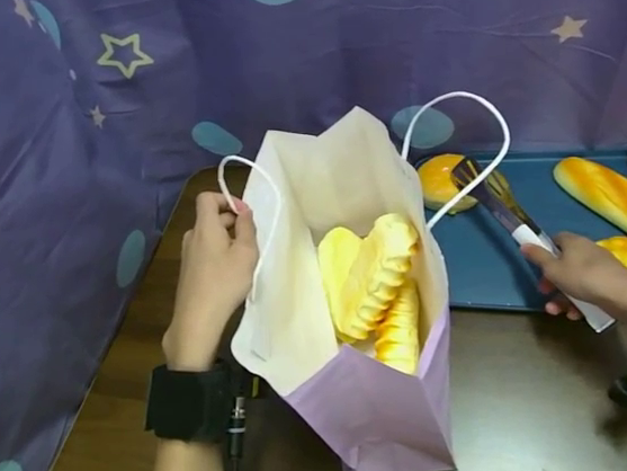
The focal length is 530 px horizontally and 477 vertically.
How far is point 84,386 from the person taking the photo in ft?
2.131

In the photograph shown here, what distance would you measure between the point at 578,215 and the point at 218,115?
0.504m

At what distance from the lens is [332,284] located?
615 millimetres

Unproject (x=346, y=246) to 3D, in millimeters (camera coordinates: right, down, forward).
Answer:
(38, 13, 616)

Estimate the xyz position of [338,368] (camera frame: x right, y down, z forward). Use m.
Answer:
(0.017, 0.102, 0.383)

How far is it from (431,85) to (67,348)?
558 mm

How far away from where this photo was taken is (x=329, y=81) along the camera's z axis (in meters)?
0.692

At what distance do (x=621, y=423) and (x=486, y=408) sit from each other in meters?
0.119

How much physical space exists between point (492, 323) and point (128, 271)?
1.488 ft

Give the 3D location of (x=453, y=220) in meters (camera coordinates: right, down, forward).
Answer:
(0.184, -0.022, 0.710)

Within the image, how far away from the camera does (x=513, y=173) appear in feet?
2.468

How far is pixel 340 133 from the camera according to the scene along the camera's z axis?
531 mm

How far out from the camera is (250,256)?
0.425m

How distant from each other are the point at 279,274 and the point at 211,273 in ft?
0.432

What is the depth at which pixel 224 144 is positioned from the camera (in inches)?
32.36

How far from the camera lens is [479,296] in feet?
2.098

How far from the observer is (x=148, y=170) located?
0.797m
